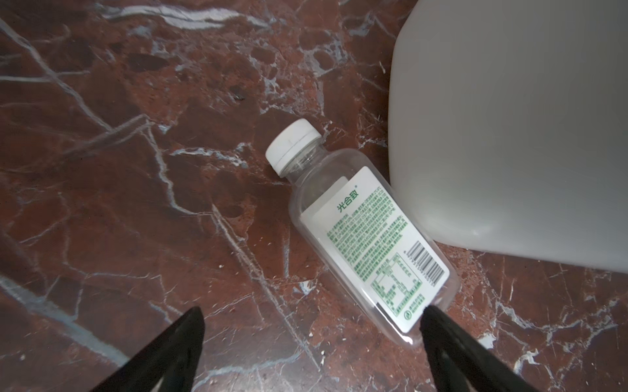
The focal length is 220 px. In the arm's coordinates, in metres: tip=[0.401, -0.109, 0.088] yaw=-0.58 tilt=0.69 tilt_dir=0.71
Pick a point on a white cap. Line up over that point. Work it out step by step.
White cap: at (297, 136)
Spot straight below the gripper: (287, 287)
Offset right in the image ≈ -0.001 m
Offset up in the image ≈ 0.094 m
Image right, in the arm's axes = (cos(yaw), sin(yaw)) = (cos(-0.58), sin(-0.58)) = (0.836, -0.548)
Image up, in the arm's axes = (-sin(yaw), cos(yaw)) = (0.548, 0.836)
Move = offset right × image right + offset up × image up = -0.001 × (0.836, -0.548) + 0.094 × (0.548, 0.836) = (0.051, 0.079) m
Target = tip + move = (0.401, -0.109) + (0.051, 0.079) = (0.452, -0.030) m
Length of the move = √(0.051² + 0.079²) = 0.094 m
Lined up already (within 0.02 m)? 0.094 ≥ 0.02, so no
